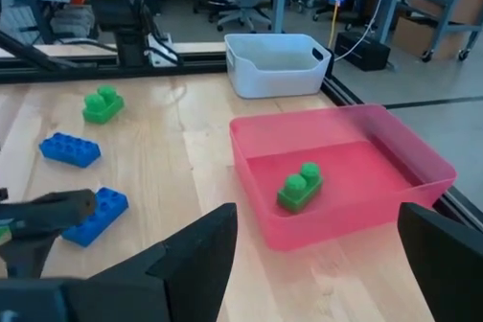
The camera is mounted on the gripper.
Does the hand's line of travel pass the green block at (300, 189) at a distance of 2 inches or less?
no

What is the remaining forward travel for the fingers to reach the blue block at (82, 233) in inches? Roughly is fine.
about 6 inches

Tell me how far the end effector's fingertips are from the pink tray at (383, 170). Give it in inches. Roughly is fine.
about 15 inches

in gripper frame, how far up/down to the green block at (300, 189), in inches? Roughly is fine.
4 inches down

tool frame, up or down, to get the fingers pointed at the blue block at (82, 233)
down

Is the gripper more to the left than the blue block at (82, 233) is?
no

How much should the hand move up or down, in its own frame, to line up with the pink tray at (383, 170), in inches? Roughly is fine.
5 inches down

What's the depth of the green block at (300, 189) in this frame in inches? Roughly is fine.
about 14 inches

